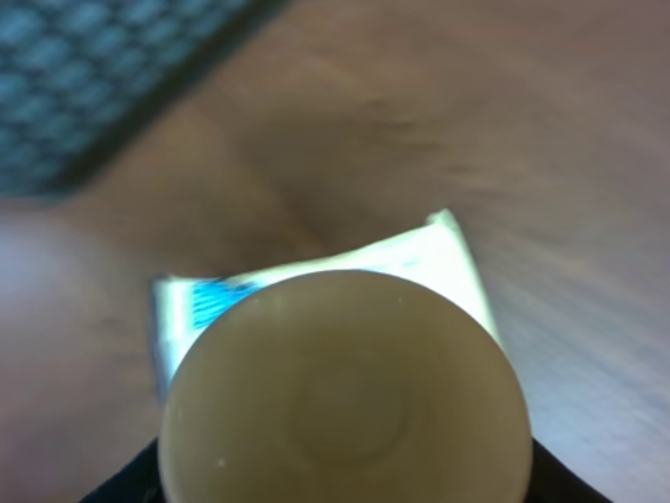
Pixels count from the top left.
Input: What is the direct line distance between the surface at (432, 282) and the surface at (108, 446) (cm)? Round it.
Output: around 26 cm
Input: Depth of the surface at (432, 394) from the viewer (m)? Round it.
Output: around 0.07 m
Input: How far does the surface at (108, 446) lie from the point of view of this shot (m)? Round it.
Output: around 0.33 m
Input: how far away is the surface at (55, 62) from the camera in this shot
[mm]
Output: around 310 mm
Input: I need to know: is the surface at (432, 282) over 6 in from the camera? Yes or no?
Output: yes
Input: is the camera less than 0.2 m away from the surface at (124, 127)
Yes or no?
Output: no
